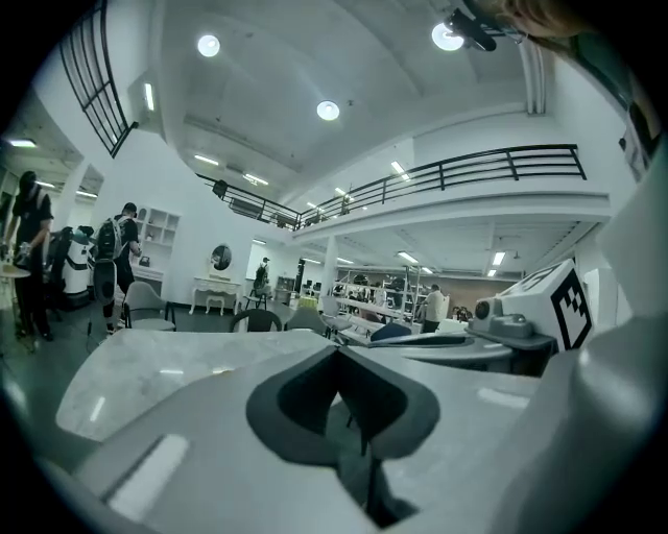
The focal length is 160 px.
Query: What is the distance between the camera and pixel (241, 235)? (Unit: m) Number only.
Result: 3.38
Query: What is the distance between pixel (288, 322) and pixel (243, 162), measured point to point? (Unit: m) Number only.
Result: 7.43
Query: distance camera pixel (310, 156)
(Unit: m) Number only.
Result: 5.14
